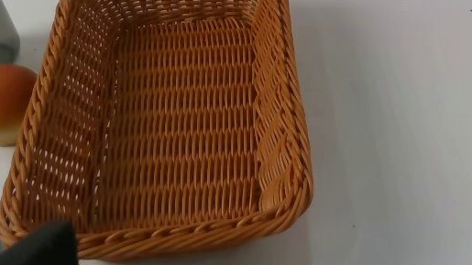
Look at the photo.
How far do I need to slide sideways to line up with the fruit at 3,102? -> Left 21.9 cm
What's the remaining forward stroke to the fruit at 3,102? -> 30.9 cm
